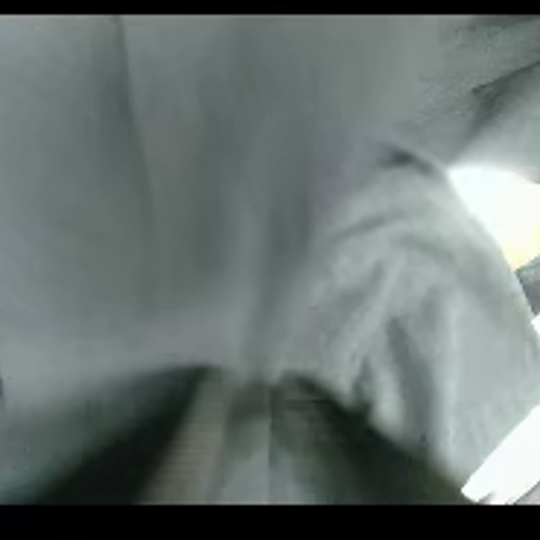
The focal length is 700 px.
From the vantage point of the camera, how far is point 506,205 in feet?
1.480

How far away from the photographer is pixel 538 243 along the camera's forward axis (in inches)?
18.31

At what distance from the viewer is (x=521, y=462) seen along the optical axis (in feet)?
1.409

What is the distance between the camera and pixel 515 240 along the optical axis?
1.490ft

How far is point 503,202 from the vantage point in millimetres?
450
